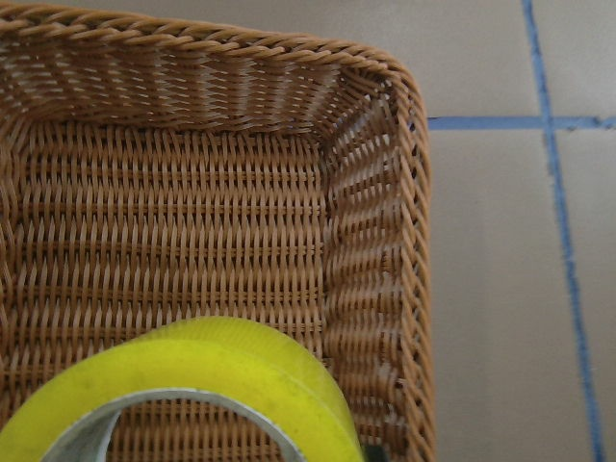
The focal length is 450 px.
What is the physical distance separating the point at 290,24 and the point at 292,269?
0.164 metres

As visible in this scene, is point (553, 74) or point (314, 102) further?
point (553, 74)

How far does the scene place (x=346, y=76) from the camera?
238 mm

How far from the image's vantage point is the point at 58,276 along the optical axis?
0.803ft

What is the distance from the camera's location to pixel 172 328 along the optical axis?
0.144 meters

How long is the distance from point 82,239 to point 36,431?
13.9 cm

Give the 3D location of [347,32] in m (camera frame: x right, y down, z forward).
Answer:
(0.027, -0.138, 0.308)

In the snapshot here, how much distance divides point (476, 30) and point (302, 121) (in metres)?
0.164

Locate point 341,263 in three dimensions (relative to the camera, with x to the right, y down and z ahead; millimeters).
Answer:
(19, 17, 263)

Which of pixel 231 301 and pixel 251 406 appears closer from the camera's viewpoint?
pixel 251 406

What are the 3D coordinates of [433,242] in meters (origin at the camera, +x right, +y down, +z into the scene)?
(0.085, 0.006, 0.303)

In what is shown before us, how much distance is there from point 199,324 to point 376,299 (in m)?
0.115

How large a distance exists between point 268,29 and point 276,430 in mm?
254

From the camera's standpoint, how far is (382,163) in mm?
246

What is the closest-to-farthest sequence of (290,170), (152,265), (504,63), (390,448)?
(390,448) < (152,265) < (290,170) < (504,63)

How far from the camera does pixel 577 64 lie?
348 millimetres

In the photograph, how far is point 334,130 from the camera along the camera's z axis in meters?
0.271

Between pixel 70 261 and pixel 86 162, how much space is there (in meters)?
0.056

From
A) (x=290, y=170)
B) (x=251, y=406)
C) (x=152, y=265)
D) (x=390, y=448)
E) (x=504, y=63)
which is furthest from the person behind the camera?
(x=504, y=63)

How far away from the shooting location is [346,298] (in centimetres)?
25.5

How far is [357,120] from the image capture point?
10.06 inches

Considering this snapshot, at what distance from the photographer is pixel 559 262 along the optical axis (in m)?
0.323
